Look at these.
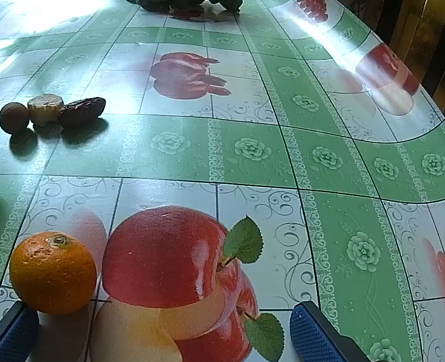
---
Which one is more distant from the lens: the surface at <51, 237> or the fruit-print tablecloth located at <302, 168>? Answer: the fruit-print tablecloth located at <302, 168>
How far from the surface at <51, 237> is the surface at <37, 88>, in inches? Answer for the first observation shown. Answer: approximately 6.9 inches
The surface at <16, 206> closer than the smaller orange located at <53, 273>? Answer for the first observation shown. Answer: no
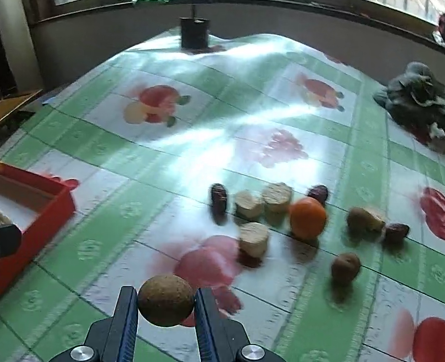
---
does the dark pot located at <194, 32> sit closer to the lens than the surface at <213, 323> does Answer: no
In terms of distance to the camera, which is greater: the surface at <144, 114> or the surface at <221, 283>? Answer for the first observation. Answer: the surface at <144, 114>
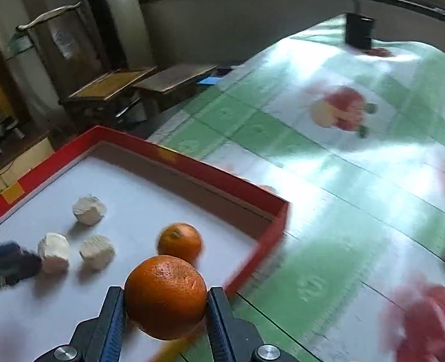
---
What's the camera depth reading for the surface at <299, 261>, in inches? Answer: approximately 8.6 inches
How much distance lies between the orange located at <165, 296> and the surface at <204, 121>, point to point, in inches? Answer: approximately 11.4 inches
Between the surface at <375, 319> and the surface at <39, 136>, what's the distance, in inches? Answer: approximately 69.3 inches
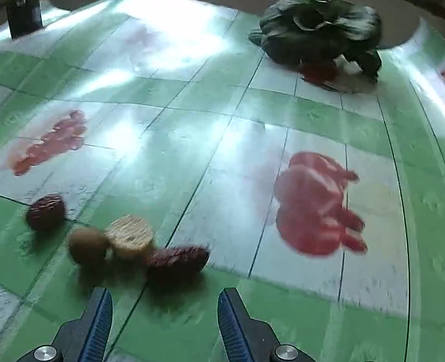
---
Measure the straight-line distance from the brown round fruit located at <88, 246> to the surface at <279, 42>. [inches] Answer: approximately 12.4 inches
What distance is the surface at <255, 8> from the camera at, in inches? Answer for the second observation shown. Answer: approximately 46.5 inches
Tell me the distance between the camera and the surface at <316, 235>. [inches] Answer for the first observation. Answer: approximately 5.7 inches
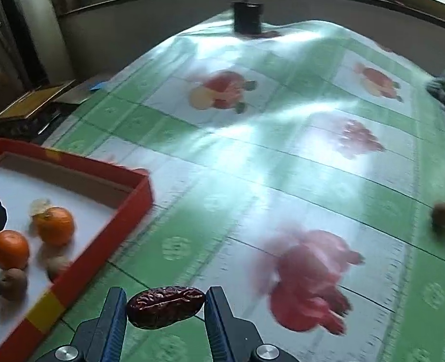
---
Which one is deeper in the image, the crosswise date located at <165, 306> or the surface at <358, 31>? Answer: the surface at <358, 31>
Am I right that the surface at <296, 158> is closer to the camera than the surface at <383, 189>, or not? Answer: no
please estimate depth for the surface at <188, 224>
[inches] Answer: approximately 9.5 inches
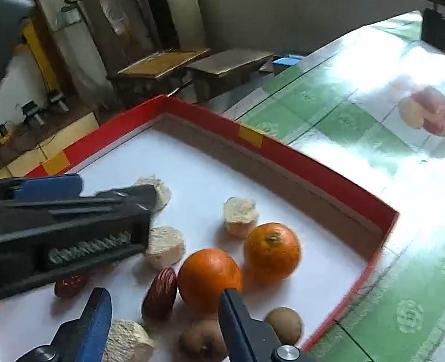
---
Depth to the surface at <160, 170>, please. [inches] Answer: approximately 10.1 inches
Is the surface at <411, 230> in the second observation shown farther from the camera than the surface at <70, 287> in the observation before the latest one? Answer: yes
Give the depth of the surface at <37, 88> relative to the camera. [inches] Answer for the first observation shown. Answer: approximately 8.1 inches
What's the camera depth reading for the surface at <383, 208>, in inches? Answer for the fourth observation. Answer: approximately 7.2 inches
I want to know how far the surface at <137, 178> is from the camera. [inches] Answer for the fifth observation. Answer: approximately 9.8 inches
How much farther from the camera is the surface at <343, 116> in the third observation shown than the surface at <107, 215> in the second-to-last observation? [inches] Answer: 4.1 inches
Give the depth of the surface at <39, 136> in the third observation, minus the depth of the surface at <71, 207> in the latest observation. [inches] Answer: 53.9 inches
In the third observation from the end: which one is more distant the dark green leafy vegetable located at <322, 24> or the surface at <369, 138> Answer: the dark green leafy vegetable located at <322, 24>
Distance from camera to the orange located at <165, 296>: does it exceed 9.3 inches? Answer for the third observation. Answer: no
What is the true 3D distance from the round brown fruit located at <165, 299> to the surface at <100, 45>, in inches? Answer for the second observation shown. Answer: approximately 70.6 inches
